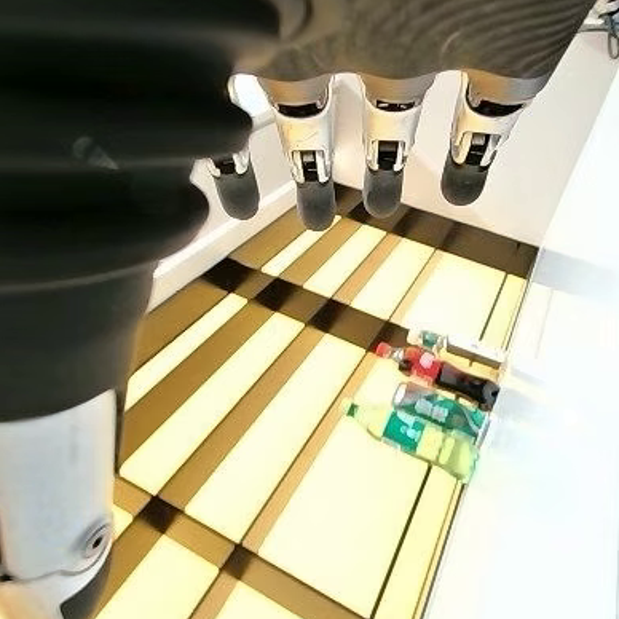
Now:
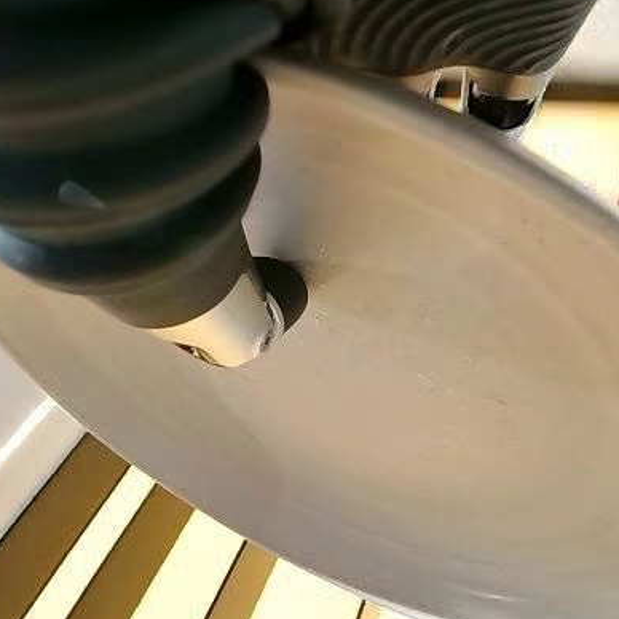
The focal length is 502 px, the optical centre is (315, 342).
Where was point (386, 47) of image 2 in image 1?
on the gripper
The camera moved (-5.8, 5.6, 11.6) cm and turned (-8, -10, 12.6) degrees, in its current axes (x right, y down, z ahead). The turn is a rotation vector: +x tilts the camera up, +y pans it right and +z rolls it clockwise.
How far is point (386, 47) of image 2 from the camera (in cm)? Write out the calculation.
Match in image 1: it moves with the camera, so can't triangulate
Depth ≈ 6.5 cm
